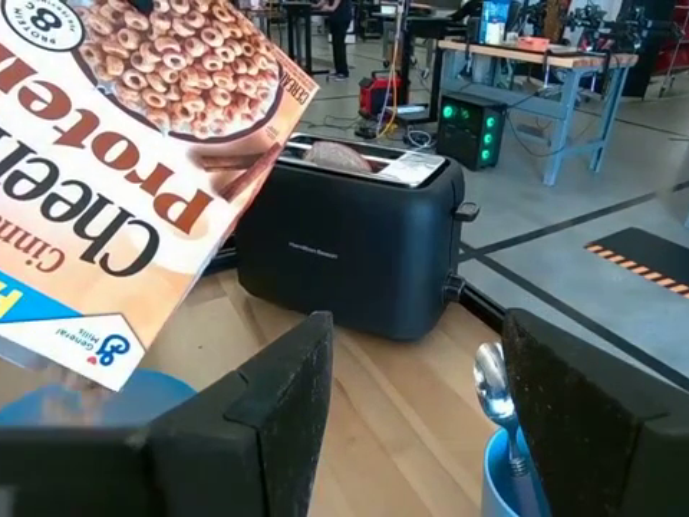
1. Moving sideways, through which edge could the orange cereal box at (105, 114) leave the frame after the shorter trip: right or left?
left
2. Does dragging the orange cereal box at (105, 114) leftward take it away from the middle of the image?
yes
